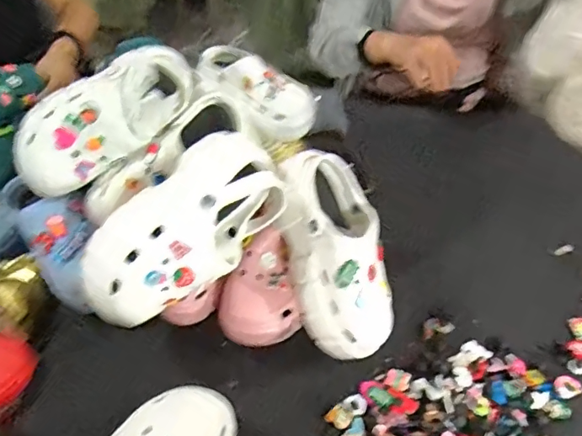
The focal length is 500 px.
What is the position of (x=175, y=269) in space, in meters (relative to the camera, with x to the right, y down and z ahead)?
(-0.130, 0.058, 0.562)

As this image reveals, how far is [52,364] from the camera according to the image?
62.5cm

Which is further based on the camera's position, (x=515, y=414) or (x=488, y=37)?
(x=488, y=37)

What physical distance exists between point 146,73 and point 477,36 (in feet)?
2.56

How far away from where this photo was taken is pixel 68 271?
0.62 metres

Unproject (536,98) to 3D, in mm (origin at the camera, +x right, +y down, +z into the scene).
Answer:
(375, -182, 757)

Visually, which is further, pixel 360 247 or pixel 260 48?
pixel 260 48

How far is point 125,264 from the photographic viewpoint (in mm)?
533

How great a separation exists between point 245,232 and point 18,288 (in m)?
0.32

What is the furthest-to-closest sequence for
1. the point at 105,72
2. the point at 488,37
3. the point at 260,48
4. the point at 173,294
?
1. the point at 260,48
2. the point at 488,37
3. the point at 105,72
4. the point at 173,294

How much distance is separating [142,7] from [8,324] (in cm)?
186.1

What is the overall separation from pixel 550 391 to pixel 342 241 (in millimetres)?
314

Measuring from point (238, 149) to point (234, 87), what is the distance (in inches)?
13.29

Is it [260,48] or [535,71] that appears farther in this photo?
[260,48]

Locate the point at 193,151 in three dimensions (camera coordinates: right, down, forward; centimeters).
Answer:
(-11.2, -7.7, 56.5)

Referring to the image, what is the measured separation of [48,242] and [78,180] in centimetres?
9.0

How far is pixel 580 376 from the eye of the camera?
2.029 ft

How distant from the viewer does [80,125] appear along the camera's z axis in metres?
0.61

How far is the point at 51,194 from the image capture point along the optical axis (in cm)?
63.8

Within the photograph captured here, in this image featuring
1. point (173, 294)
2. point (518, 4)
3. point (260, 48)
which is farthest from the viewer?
point (260, 48)

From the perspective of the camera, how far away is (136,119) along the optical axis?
0.62 m

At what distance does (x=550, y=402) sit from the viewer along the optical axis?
0.59m

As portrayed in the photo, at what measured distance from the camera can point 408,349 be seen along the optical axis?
2.152 feet
